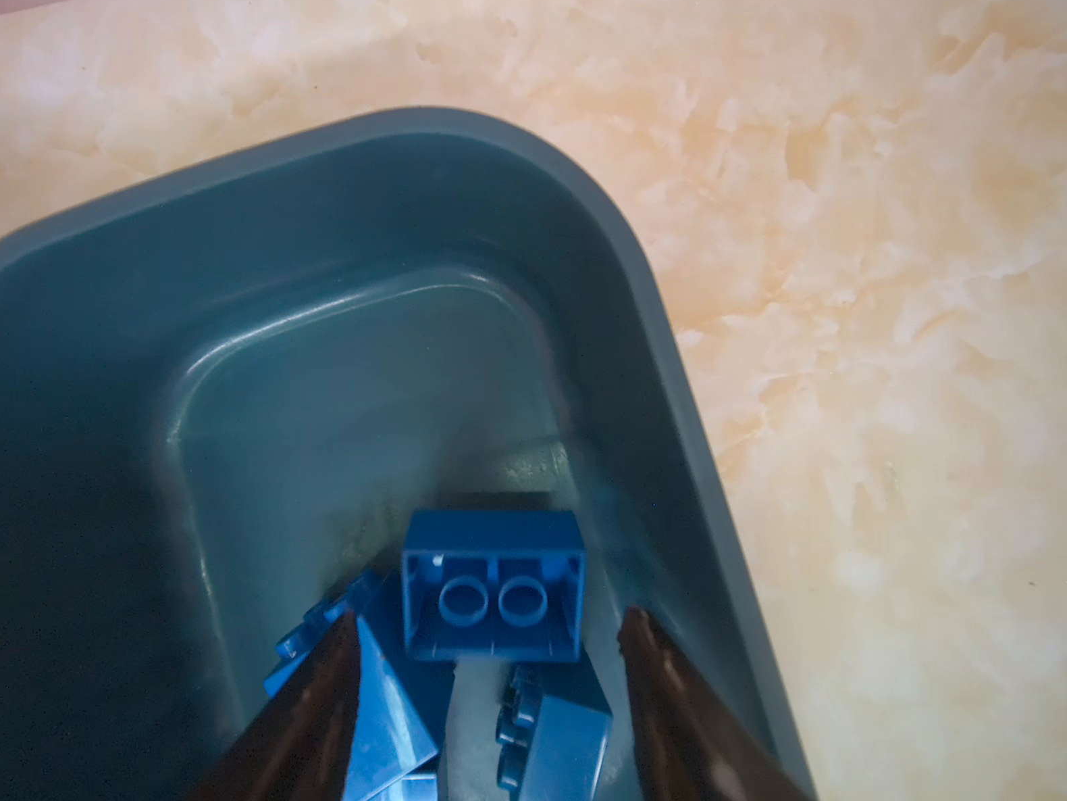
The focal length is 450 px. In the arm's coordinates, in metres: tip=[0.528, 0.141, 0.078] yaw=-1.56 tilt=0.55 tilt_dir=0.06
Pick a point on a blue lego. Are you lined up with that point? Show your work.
Blue lego: pixel (493, 587)
Spot straight below the gripper: (487, 590)
Error right in the image ≈ 0.001 m
Error up in the image ≈ 0.000 m
Image right, in the arm's axes = (cos(yaw), sin(yaw)) = (cos(-1.56), sin(-1.56)) = (0.011, -1.000)
Image up, in the arm's axes = (-sin(yaw), cos(yaw)) = (1.000, 0.011)
Move = error right * image right + error up * image up = 0.001 * (0.011, -1.000) + 0.000 * (1.000, 0.011) = (0.000, -0.001) m
New position = tip + move = (0.528, 0.141) + (0.000, -0.001) = (0.528, 0.140) m
Distance to move = sqrt(0.000^2 + (-0.001)^2) = 0.001 m
Lined up (within 0.02 m)? 0.001 < 0.02, so yes
